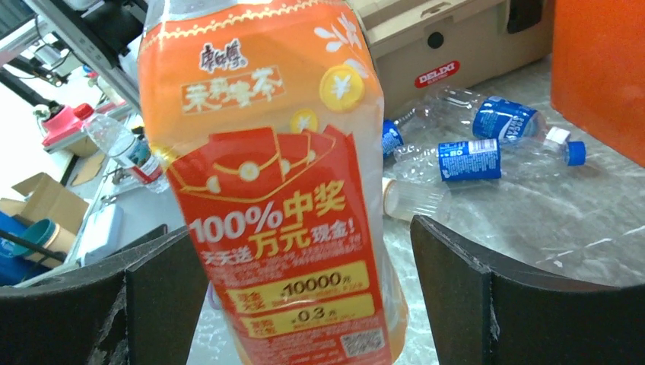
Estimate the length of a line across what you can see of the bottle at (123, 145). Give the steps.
True span: about 6.1 cm
Opposite edges: (113, 158), (133, 134)
Span in the image = sqrt((133 - 113)^2 + (158 - 134)^2) = 31 px
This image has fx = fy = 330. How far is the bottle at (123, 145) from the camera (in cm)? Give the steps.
Distance from the camera = focal length * true span / span in the image = 330 * 6.1 / 31 = 64.9 cm
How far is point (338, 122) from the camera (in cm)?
8.6
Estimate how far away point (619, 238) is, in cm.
35.8
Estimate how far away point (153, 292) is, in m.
0.094
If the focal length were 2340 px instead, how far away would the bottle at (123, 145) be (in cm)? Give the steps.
Distance from the camera = focal length * true span / span in the image = 2340 * 6.1 / 31 = 460.5 cm
